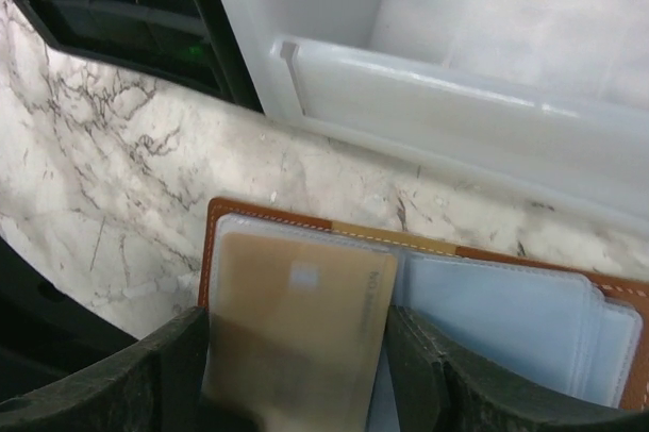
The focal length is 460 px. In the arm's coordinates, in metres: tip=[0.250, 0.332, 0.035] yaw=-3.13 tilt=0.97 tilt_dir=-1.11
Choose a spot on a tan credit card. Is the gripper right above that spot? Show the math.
Tan credit card: at (298, 292)
Going straight down, the gripper lands at: (298, 315)
Offset right in the image ≈ 0.003 m
Offset up in the image ≈ 0.008 m
Image right, in the arm's axes = (cos(yaw), sin(yaw)) = (cos(-3.13), sin(-3.13)) = (-1.000, -0.012)
Image up, in the arm's axes = (-sin(yaw), cos(yaw)) = (0.012, -1.000)
Move = offset right × image right + offset up × image up = 0.003 × (-1.000, -0.012) + 0.008 × (0.012, -1.000) = (-0.003, -0.008) m
Goal = tip + move = (0.250, 0.332) + (-0.003, -0.008) = (0.247, 0.324) m
Distance to move = √((-0.003)² + (-0.008)²) = 0.009 m
Lined up (within 0.02 m)? 0.009 < 0.02, so yes
